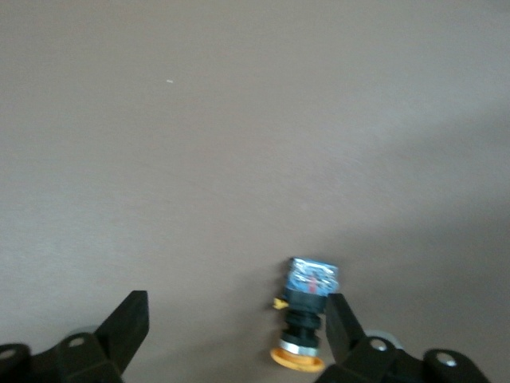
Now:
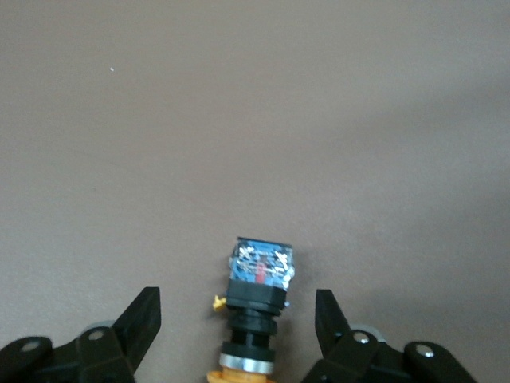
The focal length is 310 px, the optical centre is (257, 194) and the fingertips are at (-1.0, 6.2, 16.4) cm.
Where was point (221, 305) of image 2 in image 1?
[282, 307]
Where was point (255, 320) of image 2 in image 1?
[307, 319]
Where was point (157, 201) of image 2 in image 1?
[222, 213]
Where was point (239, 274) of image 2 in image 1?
[296, 285]
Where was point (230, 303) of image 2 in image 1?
[289, 307]
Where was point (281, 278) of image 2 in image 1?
[328, 289]
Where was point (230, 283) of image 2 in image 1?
[289, 292]
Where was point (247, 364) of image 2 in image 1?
[300, 349]
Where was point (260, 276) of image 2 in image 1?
[312, 287]
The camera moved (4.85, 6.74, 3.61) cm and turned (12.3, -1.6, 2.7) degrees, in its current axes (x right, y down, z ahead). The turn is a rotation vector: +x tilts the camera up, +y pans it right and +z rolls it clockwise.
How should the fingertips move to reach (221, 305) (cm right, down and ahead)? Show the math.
In image 1: (282, 307)
Lens distortion: small
With the camera's turn undone = (282, 307) rotated by (-12.3, 1.6, -2.7) degrees = (302, 389)
Shift in y = 389 − 305 = 84 px
Pixels from centre = 389 − 194 = 195 px
Depth = (focal length × move down − pixels from centre × move ahead) / shift = (310 × 6.74 − 195 × 3.61) / 84 = (2089.4 − 703.95) / 84 = 1385.45 / 84 = 16.5 cm
Right of the camera = (x − centre x) × depth / focal length = (221 − 257) × 16.5 / 310 = -1.9 cm
Down from the camera = (y − centre y) × depth / focal length = (305 − 194) × 16.5 / 310 = 5.9 cm
From the fingertips = (right, down, depth) − fingertips = (-1.9, 5.9, 16.5) − (-1.0, 6.2, 16.4) = (-0.9, -0.3, 0.1) cm
Is that point where the fingertips would close? yes
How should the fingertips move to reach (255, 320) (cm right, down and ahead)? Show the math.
In image 1: (307, 319)
Lens distortion: small
With the camera's turn undone = (307, 319) rotated by (-12.3, 1.6, -2.7) degrees = (331, 403)
Shift in y = 403 − 320 = 83 px
Pixels from centre = 403 − 194 = 209 px
Depth = (focal length × move down − pixels from centre × move ahead) / shift = (310 × 6.74 − 209 × 3.61) / 83 = (2089.4 − 754.49) / 83 = 1334.91 / 83 = 16.1 cm
Right of the camera = (x − centre x) × depth / focal length = (255 − 257) × 16.1 / 310 = -0.1 cm
Down from the camera = (y − centre y) × depth / focal length = (320 − 194) × 16.1 / 310 = 6.5 cm
From the fingertips = (right, down, depth) − fingertips = (-0.1, 6.5, 16.1) − (-1.0, 6.2, 16.4) = (0.9, 0.3, -0.3) cm
Is that point where the fingertips would close? yes
